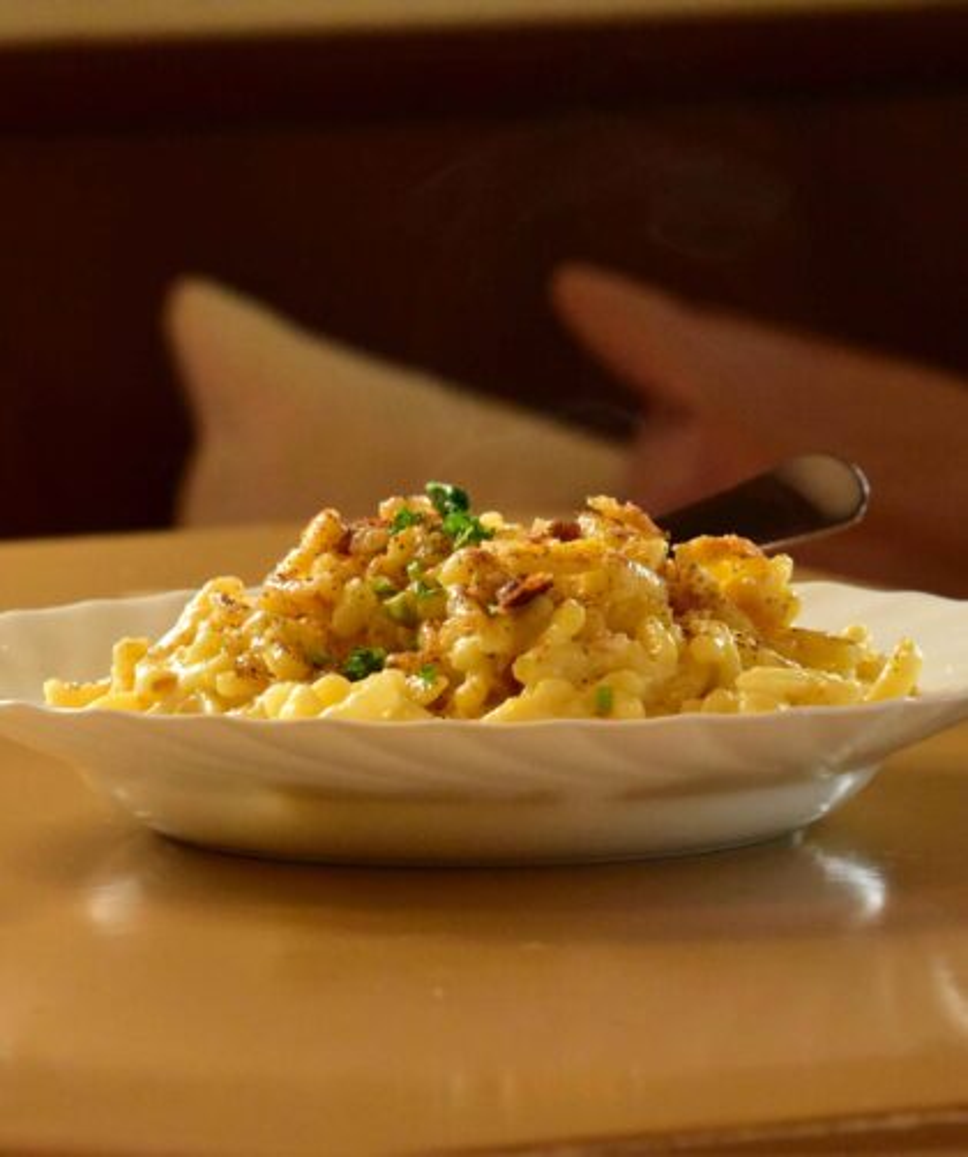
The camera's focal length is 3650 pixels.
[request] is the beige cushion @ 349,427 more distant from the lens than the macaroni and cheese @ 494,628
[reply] yes
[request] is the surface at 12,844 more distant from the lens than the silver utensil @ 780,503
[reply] no
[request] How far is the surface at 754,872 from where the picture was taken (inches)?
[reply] About 28.3 inches.
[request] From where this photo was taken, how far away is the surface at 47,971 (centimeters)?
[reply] 66.1 centimeters or so.
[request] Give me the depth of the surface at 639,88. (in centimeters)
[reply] It's 222.1 centimeters away.
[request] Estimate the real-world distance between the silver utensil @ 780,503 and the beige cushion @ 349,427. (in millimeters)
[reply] I'd say 1237 millimeters.
